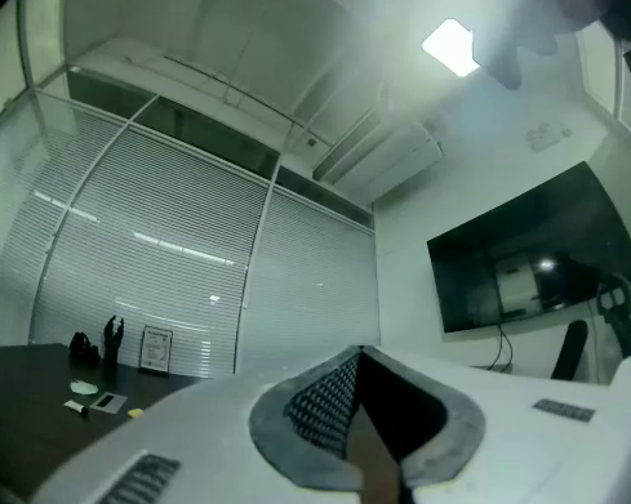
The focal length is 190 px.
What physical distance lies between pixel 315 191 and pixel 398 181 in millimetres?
893

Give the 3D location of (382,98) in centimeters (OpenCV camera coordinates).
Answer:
(43.4, -112.5, 113.1)

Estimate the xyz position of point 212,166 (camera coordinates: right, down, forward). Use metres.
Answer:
(-0.838, -0.659, 1.446)

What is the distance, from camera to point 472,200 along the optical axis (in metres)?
1.346

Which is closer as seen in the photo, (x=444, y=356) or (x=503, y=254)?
(x=503, y=254)

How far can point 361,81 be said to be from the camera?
1.587m

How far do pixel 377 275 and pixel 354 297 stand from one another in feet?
1.478

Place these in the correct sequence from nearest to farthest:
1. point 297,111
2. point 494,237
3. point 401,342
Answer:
point 494,237
point 401,342
point 297,111

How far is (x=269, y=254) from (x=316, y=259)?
1.391 feet

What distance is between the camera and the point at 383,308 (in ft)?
6.052

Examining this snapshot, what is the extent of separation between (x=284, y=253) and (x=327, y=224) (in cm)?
56.2

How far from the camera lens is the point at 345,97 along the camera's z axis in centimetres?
178.8

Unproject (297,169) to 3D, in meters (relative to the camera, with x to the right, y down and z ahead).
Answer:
(-0.204, -0.843, 1.936)

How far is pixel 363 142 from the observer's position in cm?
157.4

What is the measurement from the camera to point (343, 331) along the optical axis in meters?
1.598

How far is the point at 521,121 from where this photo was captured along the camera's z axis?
0.994 meters

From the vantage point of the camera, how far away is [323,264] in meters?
1.727

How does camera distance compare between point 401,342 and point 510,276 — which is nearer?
point 510,276

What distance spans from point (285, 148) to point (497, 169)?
209.5 centimetres

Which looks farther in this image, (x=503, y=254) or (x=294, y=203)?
(x=294, y=203)

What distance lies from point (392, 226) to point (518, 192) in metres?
1.312

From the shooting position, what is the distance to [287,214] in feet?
5.567

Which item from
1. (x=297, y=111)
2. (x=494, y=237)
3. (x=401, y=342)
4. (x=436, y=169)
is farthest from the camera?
(x=297, y=111)
